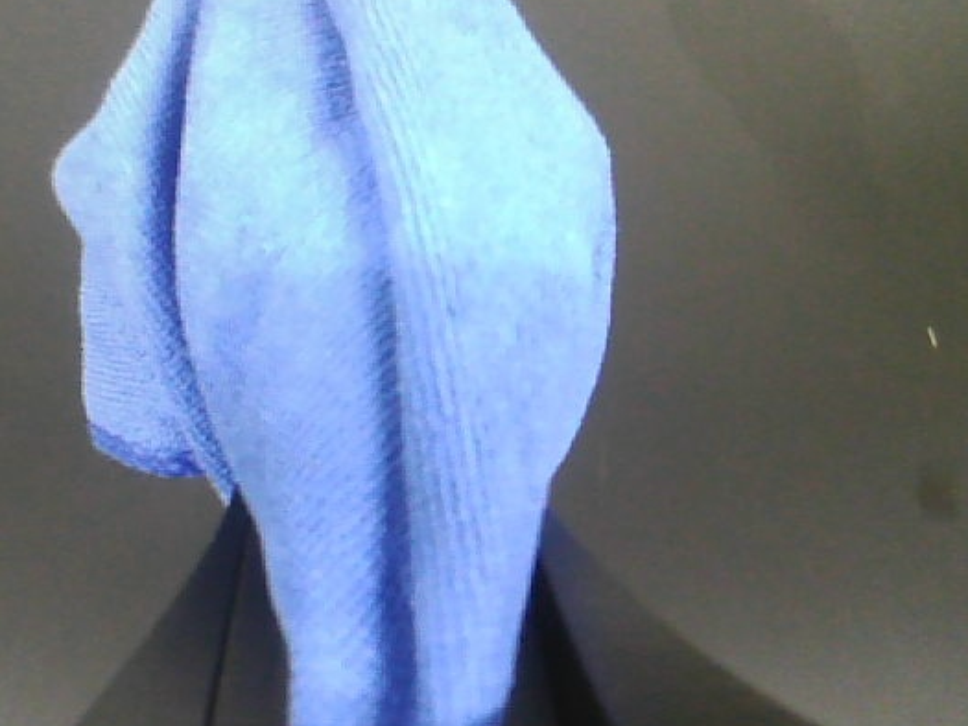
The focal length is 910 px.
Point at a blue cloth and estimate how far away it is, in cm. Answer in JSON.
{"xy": [365, 354], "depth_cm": 9.3}
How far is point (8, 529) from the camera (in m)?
0.30
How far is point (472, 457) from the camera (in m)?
0.09
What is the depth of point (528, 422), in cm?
9.4
